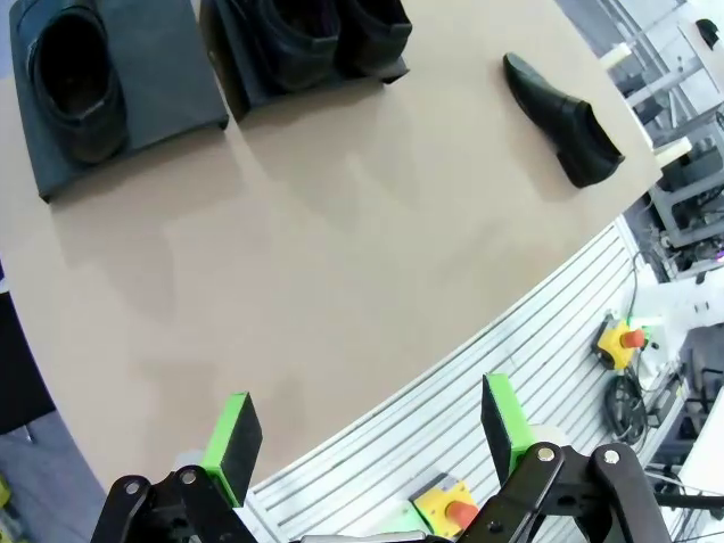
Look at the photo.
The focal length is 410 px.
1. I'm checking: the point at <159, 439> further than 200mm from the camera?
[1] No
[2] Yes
[2] Yes
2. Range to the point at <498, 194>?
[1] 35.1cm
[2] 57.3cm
[2] 57.3cm
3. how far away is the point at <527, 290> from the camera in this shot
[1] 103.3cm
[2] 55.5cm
[2] 55.5cm
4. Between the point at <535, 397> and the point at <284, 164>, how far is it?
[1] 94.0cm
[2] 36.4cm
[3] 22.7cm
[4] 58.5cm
[4] 58.5cm
